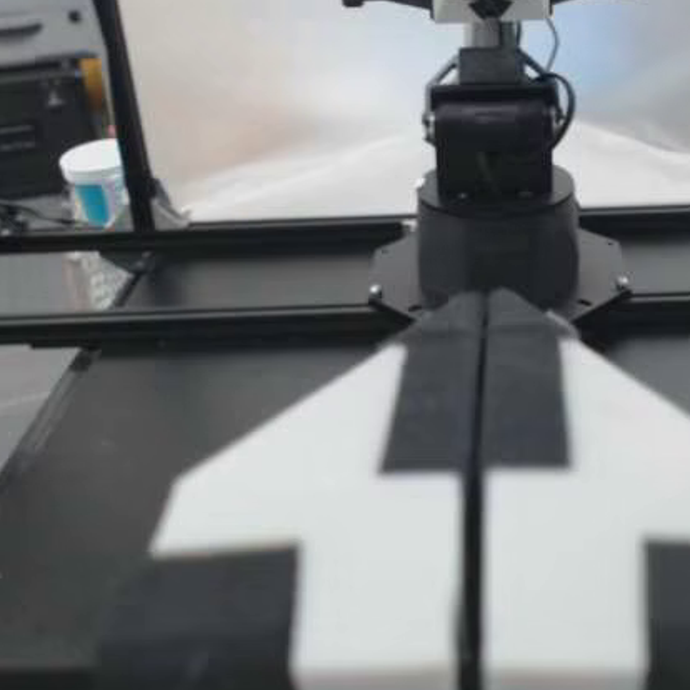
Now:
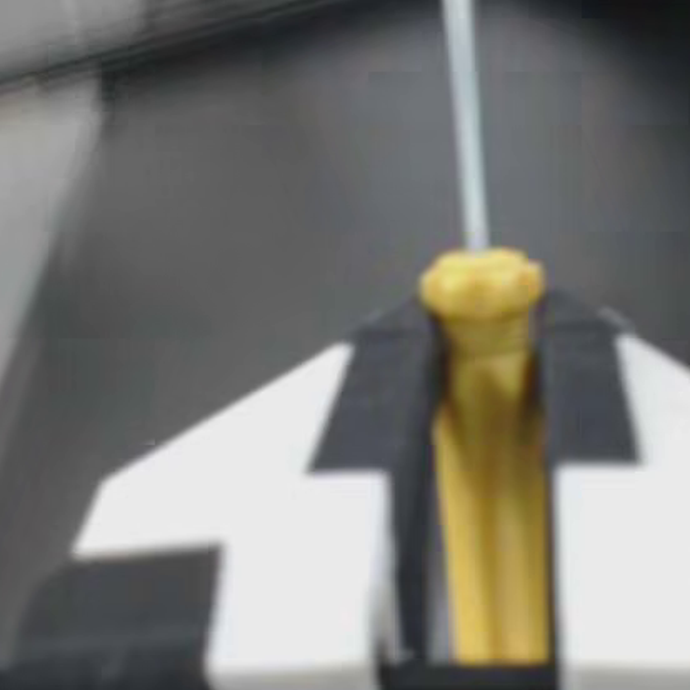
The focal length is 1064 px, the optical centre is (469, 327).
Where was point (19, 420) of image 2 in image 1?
[4, 512]
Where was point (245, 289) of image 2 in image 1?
[180, 457]
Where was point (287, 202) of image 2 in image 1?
[215, 412]
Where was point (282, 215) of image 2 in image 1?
[210, 419]
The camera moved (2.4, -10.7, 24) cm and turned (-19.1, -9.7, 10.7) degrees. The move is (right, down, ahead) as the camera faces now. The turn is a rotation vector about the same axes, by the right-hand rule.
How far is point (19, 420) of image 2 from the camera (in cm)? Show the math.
Same point in image 1: (4, 512)
Lens distortion: small
With the camera's turn undone = (4, 512) rotated by (19.1, 9.7, -10.7) degrees = (217, 217)
Parallax in y = 217 − 420 = -203 px
Pixels from centre = 217 − 327 = -110 px
Depth = (focal length × move down − pixels from centre × move ahead) / parallax = (1064 × (-10.7) − (-110) × 24) / (-203) = (-11384.8 − (-2640)) / (-203) = -8744.8 / (-203) = 43.1 cm
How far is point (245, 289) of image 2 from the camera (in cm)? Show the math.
Same point in image 1: (180, 457)
Lens distortion: small
With the camera's turn undone = (180, 457) rotated by (19.1, 9.7, -10.7) degrees = (361, 135)
Parallax in y = 135 − 289 = -154 px
Pixels from centre = 135 − 327 = -192 px
Depth = (focal length × move down − pixels from centre × move ahead) / parallax = (1064 × (-10.7) − (-192) × 24) / (-154) = (-11384.8 − (-4608)) / (-154) = -6776.8 / (-154) = 44.0 cm
